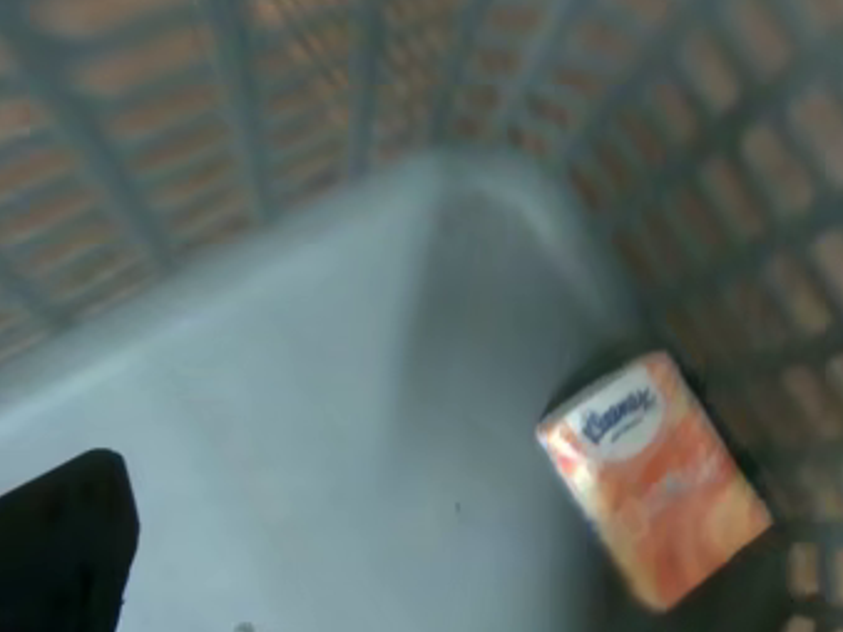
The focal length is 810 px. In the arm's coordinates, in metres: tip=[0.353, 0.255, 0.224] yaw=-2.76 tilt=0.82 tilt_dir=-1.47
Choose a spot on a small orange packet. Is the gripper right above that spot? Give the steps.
Small orange packet: at (665, 496)
Going straight down, the gripper lands at: (346, 487)
Error right in the picture ≈ 0.107 m
Error up in the picture ≈ -0.002 m
Picture right, in the arm's axes = (cos(yaw), sin(yaw)) = (cos(-2.76), sin(-2.76)) = (-0.928, -0.372)
Picture up, in the arm's axes = (-sin(yaw), cos(yaw)) = (0.372, -0.928)
Move = error right · picture right + error up · picture up = 0.107 · (-0.928, -0.372) + (-0.002) · (0.372, -0.928) = (-0.100, -0.038) m
Target = tip + move = (0.353, 0.255) + (-0.100, -0.038) = (0.253, 0.217) m
Distance to move = √((-0.100)² + (-0.038)²) = 0.107 m
Lined up (within 0.02 m)? 0.107 ≥ 0.02, so no
